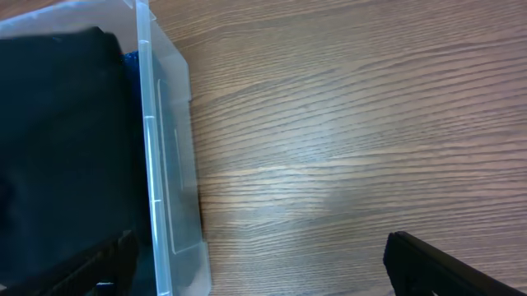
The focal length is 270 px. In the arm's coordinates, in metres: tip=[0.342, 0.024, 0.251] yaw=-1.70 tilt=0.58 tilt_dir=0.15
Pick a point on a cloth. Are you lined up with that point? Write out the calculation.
Cloth: at (58, 123)
Spot straight below the gripper: (297, 198)
Error right in the picture: about -0.243 m
Error up in the picture: about 0.080 m
Picture right, in the arm's axes = (cos(yaw), sin(yaw)) = (cos(-1.70), sin(-1.70)) = (-0.129, -0.992)
Picture up, in the arm's axes = (-sin(yaw), cos(yaw)) = (0.992, -0.129)
Move = error right * picture right + error up * picture up = -0.243 * (-0.129, -0.992) + 0.080 * (0.992, -0.129) = (0.111, 0.231) m
Target = tip + move = (0.342, 0.024) + (0.111, 0.231) = (0.453, 0.255) m
Distance to move = sqrt(0.111^2 + 0.231^2) = 0.256 m
Lined up (within 0.02 m)? 0.256 >= 0.02, so no
